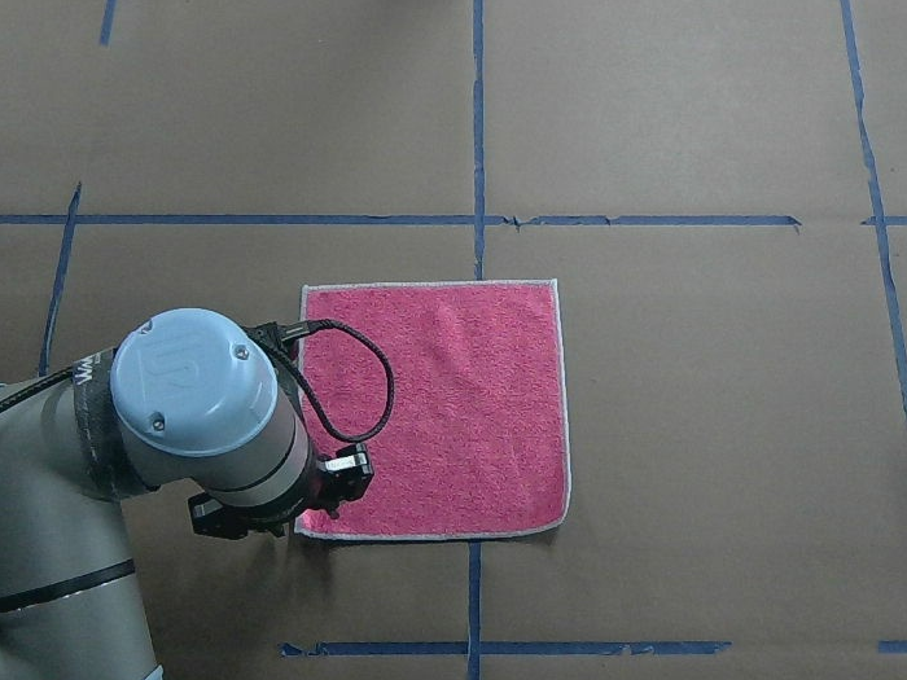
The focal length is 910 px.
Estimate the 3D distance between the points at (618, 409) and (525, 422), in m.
0.087
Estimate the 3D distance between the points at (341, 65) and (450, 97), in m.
0.124
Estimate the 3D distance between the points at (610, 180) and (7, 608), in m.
0.653
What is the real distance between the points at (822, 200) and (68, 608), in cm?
75.3
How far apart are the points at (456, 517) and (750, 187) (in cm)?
44.1
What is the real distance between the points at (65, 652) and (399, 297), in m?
0.466
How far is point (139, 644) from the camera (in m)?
0.487
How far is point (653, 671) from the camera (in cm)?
75.2
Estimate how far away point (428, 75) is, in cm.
96.2
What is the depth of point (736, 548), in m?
0.790
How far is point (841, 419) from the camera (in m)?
0.828
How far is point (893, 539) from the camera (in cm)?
79.0
